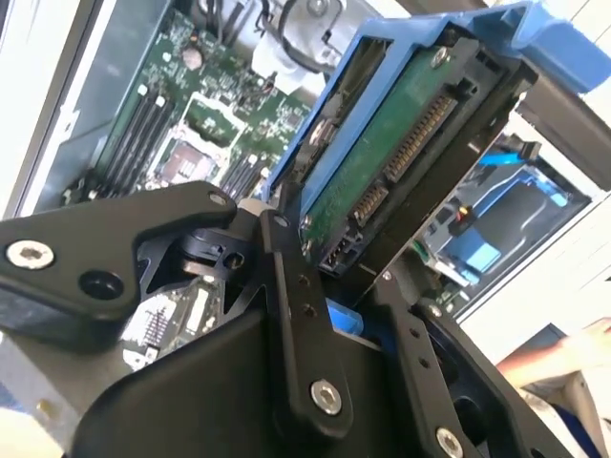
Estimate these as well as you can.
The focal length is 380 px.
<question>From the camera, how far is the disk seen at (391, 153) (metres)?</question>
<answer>0.104</answer>
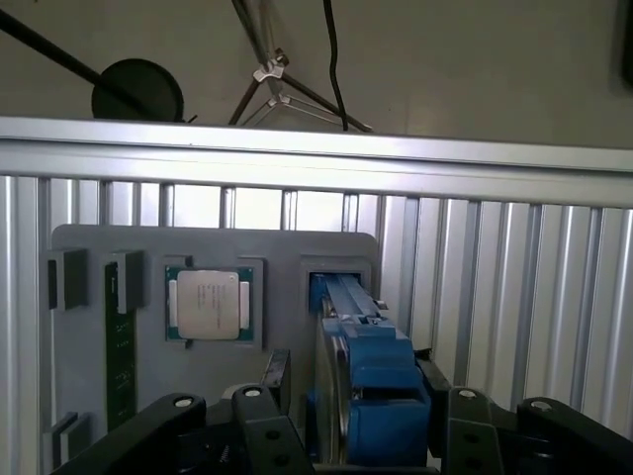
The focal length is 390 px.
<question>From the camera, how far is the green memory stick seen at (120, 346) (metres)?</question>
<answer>0.235</answer>
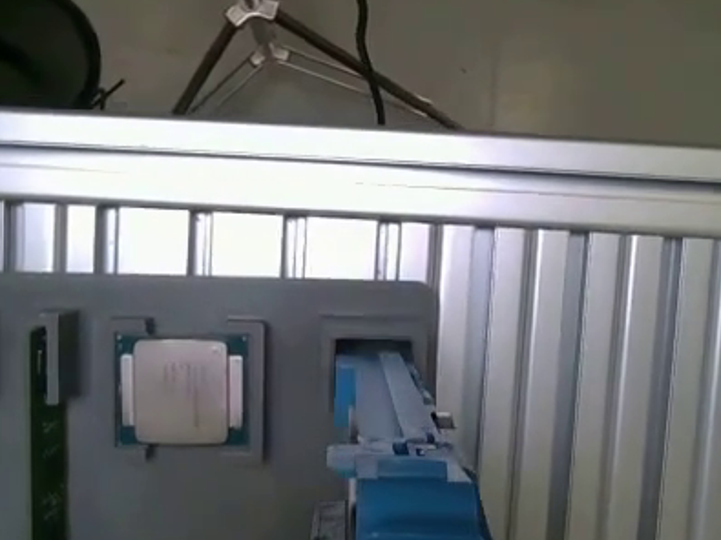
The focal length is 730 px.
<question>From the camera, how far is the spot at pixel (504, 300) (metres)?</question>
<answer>0.308</answer>
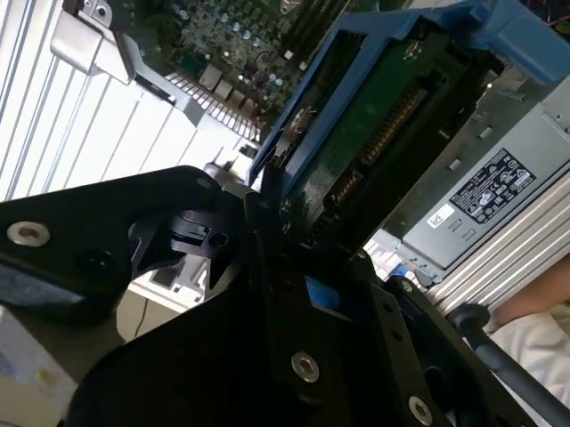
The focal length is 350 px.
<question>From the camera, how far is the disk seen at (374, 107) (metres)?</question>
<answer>0.108</answer>
